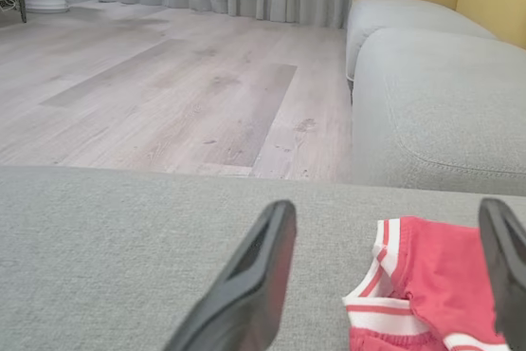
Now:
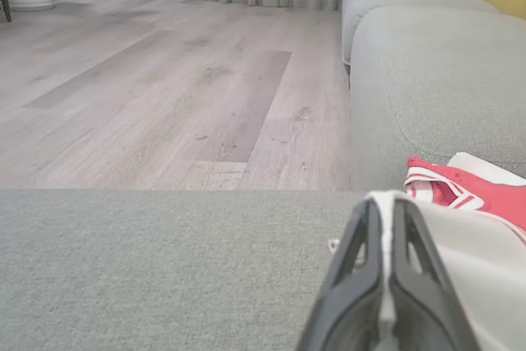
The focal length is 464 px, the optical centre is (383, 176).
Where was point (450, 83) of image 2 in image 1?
[446, 100]
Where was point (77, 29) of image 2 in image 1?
[90, 34]
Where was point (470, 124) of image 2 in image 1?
[461, 137]
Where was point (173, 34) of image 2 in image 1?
[183, 43]
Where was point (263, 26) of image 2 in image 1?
[270, 40]
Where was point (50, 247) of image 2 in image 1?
[116, 208]
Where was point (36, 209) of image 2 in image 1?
[96, 181]
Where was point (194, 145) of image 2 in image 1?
[202, 148]
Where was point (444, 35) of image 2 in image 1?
[443, 58]
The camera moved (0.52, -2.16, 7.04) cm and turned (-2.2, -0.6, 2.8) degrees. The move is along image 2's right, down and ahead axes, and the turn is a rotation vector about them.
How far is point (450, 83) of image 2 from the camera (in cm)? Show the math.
Match in image 1: (446, 100)
Lens distortion: small
With the camera's turn undone = (446, 100) rotated by (2.2, 0.6, -2.8) degrees = (447, 78)
Parallax in y = 78 − 83 = -5 px, too small to triangulate
Estimated depth ≈ 69.1 cm
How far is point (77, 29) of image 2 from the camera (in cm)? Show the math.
Match in image 1: (90, 34)
Lens distortion: too large to triangulate
Estimated depth ≈ 226.2 cm
